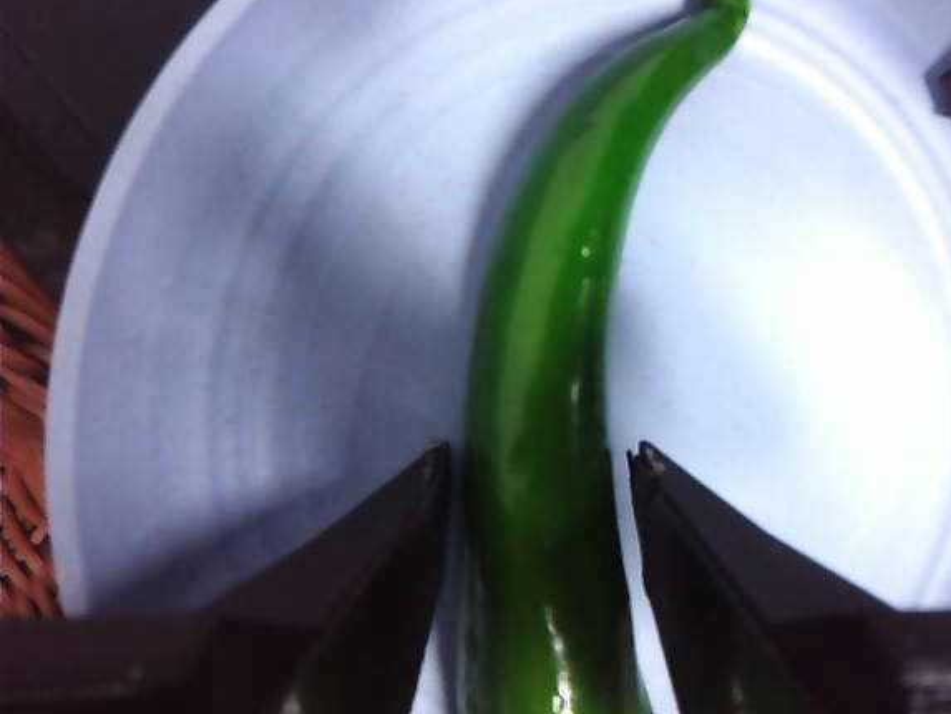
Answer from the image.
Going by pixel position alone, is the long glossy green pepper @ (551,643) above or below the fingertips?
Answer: The long glossy green pepper @ (551,643) appears below the fingertips in the picture.
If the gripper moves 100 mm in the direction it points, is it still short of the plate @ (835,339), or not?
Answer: no
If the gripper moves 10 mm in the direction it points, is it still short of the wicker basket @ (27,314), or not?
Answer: yes
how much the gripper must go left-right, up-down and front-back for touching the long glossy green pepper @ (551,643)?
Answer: For the jaws to reach the long glossy green pepper @ (551,643), they need to travel 1 mm to the right, 16 mm down and 24 mm back.
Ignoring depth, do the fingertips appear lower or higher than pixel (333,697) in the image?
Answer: In the image, the fingertips appear higher than pixel (333,697).
